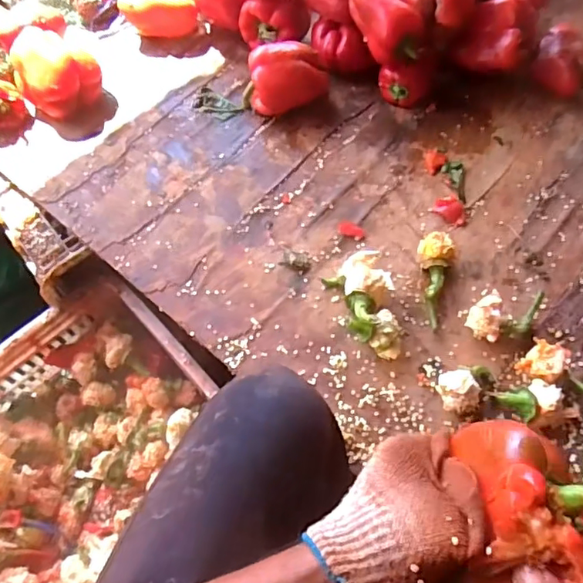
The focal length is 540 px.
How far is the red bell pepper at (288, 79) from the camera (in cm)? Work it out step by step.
Edges: (250, 78), (329, 78)
Physical size ≈ 10.6 cm
Size in pixels = 329 - 250 = 79 px
Distance from the camera = focal length * physical size / size in pixels = 540 * 10.6 / 79 = 72.5 cm
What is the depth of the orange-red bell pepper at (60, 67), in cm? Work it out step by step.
Edges: (10, 47), (95, 101)
Physical size ≈ 13.9 cm
Size in pixels = sqrt((95 - 10)^2 + (101 - 47)^2) = 101 px
Distance from the camera = focal length * physical size / size in pixels = 540 * 13.9 / 101 = 74.3 cm
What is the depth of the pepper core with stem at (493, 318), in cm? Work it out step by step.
Edges: (466, 316), (535, 316)
Physical size ≈ 7.3 cm
Size in pixels = 535 - 466 = 69 px
Distance from the camera = focal length * physical size / size in pixels = 540 * 7.3 / 69 = 57.1 cm
